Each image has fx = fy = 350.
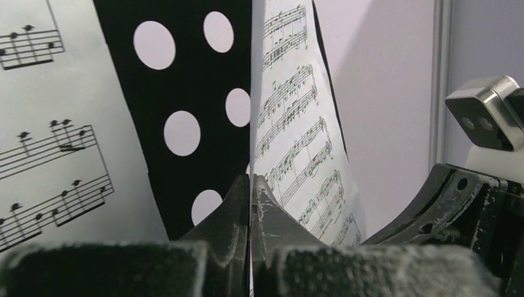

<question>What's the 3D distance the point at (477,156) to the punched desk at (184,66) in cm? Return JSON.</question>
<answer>{"estimate_cm": 20.1}</answer>
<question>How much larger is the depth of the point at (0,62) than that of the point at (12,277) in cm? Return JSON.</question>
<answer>{"estimate_cm": 6.9}</answer>
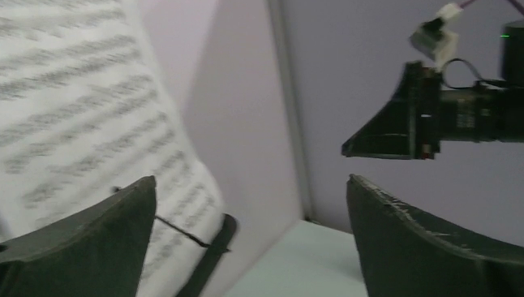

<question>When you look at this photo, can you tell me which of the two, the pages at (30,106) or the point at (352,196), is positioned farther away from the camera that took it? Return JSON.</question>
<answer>{"estimate": "pages at (30,106)"}</answer>
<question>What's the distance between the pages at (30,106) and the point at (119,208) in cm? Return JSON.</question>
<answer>{"estimate_cm": 17.4}</answer>
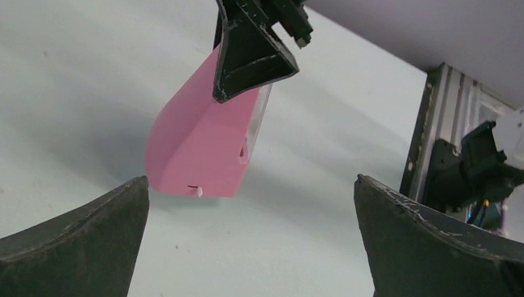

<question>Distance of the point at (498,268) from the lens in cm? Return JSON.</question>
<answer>{"estimate_cm": 6.3}</answer>
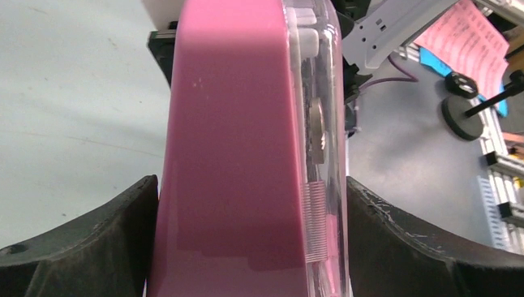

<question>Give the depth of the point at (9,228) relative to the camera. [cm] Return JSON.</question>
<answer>{"estimate_cm": 38.5}</answer>
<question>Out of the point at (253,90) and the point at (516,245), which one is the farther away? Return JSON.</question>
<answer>{"estimate": "point at (516,245)"}</answer>
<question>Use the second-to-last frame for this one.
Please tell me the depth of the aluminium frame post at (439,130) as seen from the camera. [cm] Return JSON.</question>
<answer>{"estimate_cm": 63.3}</answer>
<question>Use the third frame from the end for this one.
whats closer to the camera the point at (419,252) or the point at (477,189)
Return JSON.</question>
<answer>{"estimate": "point at (419,252)"}</answer>
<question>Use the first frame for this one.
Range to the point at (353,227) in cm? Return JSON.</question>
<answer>{"estimate_cm": 25.3}</answer>
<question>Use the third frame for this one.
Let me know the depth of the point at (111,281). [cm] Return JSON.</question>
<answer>{"estimate_cm": 10.9}</answer>
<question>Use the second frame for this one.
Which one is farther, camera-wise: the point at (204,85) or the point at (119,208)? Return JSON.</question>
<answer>{"estimate": "point at (204,85)"}</answer>
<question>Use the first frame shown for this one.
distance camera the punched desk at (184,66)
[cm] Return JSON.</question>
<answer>{"estimate_cm": 16.0}</answer>
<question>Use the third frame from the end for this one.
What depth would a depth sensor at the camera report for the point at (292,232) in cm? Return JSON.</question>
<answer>{"estimate_cm": 106.3}</answer>
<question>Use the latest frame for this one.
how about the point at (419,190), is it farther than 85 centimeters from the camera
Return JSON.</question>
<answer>{"estimate": false}</answer>
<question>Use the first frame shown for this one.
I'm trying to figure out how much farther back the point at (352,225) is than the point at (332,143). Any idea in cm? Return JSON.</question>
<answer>{"estimate_cm": 3.5}</answer>
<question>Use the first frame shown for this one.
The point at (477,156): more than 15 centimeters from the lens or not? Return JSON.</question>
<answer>{"estimate": true}</answer>
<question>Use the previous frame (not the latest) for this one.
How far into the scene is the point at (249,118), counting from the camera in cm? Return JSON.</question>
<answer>{"estimate_cm": 32.7}</answer>
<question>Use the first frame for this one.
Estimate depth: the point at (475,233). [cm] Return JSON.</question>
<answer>{"estimate_cm": 19.4}</answer>
